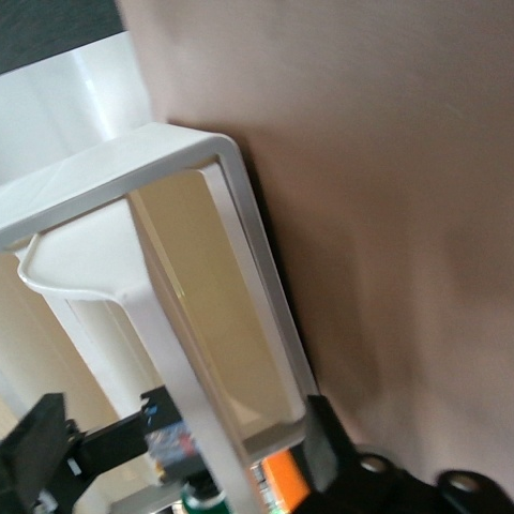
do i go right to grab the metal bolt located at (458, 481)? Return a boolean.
True

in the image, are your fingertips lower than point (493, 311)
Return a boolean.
True

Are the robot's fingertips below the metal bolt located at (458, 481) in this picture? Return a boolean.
False

